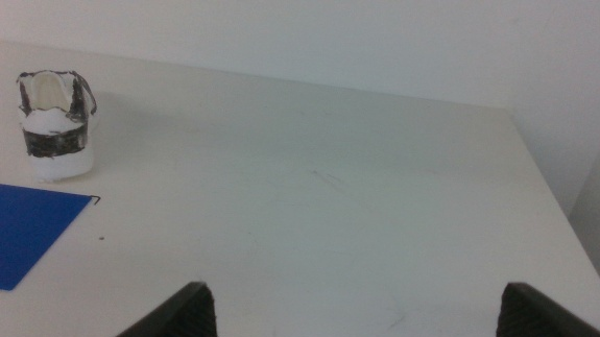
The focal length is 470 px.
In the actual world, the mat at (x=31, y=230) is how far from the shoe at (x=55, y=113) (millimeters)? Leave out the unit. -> 92
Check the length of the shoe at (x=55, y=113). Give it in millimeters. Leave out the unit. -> 84
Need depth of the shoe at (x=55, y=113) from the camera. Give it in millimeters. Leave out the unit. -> 363
